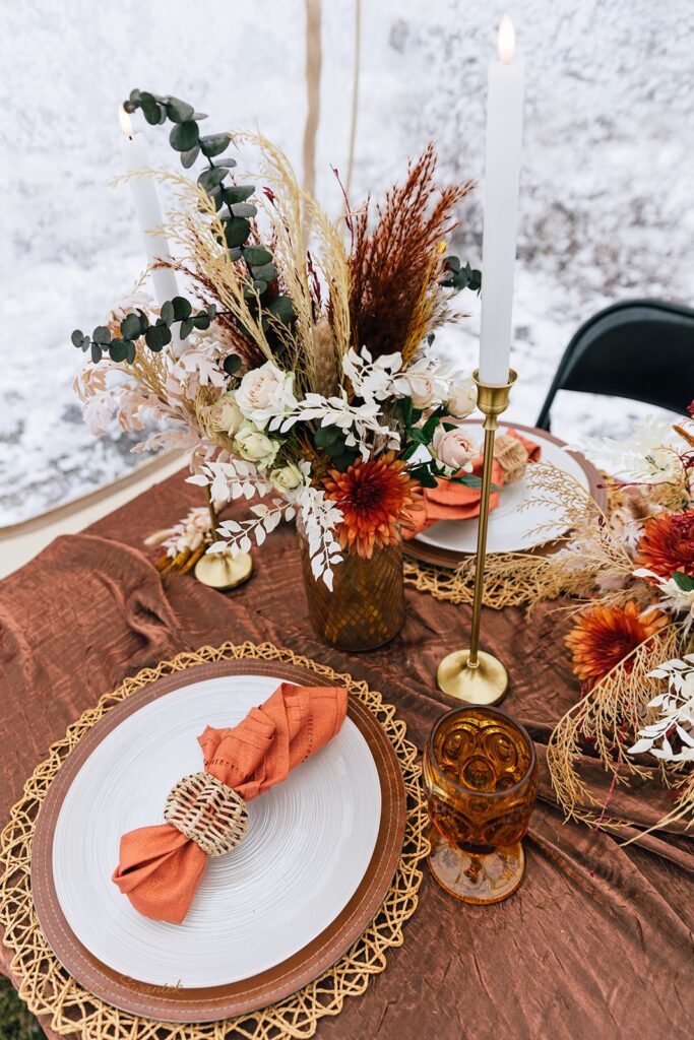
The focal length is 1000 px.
3D distance between the brown charger plate seen at (x=280, y=971) and the white dinner plate seen at (x=234, y=884): 8 centimeters
3D distance between the white taper candle seen at (x=502, y=205) and the spot at (x=644, y=498): 36 centimeters
farther of the brown charger plate seen at (x=280, y=971) and the spot at (x=44, y=570): The spot at (x=44, y=570)
lens-to-white dinner plate seen at (x=234, y=884) distance: 79 centimeters
